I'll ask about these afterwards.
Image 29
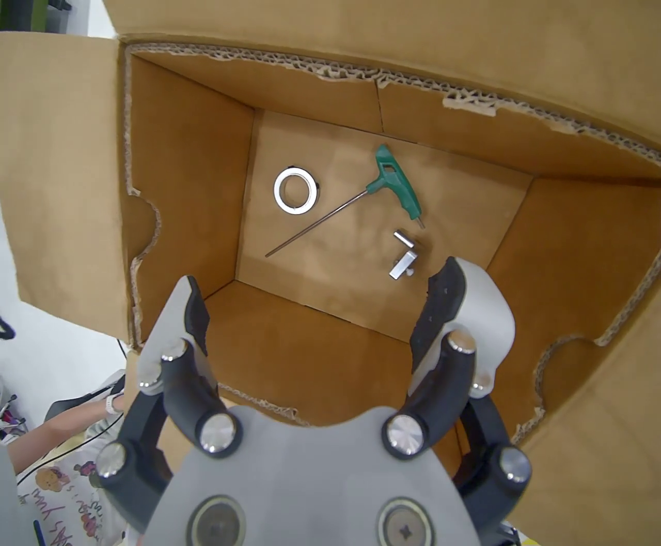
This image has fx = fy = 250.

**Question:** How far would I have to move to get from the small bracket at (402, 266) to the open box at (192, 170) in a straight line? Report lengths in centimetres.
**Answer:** Around 21.6 cm, point to point.

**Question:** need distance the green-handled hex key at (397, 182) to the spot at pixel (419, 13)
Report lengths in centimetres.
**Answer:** About 16.8 cm apart.

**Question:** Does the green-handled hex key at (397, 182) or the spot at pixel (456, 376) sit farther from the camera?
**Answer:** The green-handled hex key at (397, 182) is further.

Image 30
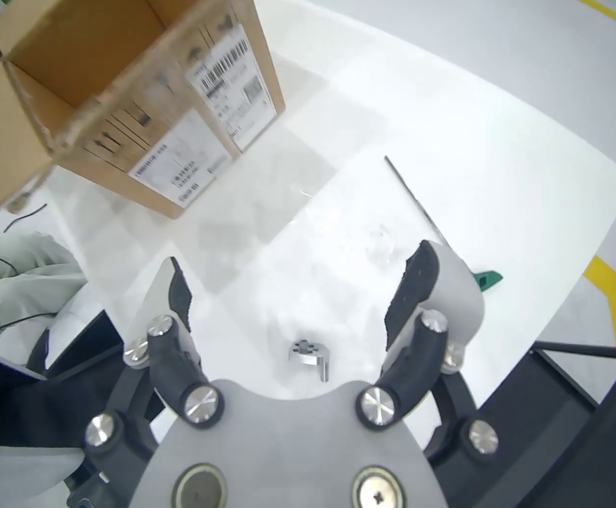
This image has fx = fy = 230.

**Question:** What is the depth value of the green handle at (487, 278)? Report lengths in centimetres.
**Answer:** I'd say 23.8 cm.

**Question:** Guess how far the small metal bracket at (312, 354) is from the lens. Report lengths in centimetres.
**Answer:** It's about 24.7 cm away.

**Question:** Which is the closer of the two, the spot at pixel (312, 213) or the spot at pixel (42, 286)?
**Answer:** The closer one is the spot at pixel (312, 213).

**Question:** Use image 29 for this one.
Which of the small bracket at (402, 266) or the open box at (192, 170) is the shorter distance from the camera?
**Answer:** the open box

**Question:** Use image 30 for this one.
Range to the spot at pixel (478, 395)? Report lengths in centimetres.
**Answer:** Estimated at 23.2 cm.

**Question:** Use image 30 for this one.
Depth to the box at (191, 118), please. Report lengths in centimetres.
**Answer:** Roughly 23.6 cm.

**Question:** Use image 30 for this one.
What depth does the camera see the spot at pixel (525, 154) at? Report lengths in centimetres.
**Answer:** The camera is 26.7 cm from the spot at pixel (525, 154).

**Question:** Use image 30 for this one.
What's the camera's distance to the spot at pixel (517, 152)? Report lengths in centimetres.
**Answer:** Roughly 26.9 cm.

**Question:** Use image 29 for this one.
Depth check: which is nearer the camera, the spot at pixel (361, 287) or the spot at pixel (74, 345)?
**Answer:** I'd say the spot at pixel (361, 287).

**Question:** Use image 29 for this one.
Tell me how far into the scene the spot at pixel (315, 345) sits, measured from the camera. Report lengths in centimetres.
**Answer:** Depth: 27.0 cm.

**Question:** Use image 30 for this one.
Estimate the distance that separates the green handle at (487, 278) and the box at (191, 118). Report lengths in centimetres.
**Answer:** About 35.6 cm, straight-line.

